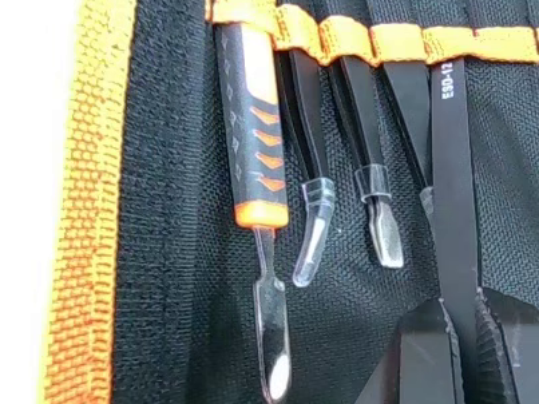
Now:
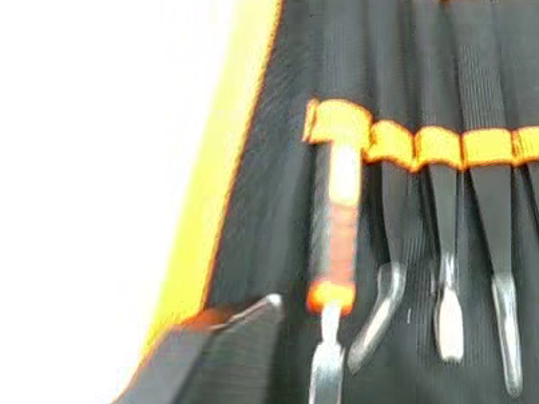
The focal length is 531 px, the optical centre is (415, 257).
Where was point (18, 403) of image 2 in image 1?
out of view
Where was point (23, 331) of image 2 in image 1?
out of view
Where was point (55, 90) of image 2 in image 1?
out of view
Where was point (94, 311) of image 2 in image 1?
out of view
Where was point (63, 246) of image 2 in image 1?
out of view
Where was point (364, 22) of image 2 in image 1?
out of view
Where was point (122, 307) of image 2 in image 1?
out of view
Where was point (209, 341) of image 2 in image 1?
on the gripper
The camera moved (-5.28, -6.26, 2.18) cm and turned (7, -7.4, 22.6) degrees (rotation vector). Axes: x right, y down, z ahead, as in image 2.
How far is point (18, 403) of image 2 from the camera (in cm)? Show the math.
Same point in image 1: out of view, so can't triangulate
Depth ≈ 11.7 cm
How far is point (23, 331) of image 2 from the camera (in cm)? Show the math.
Same point in image 1: out of view, so can't triangulate
Depth ≈ 12.5 cm
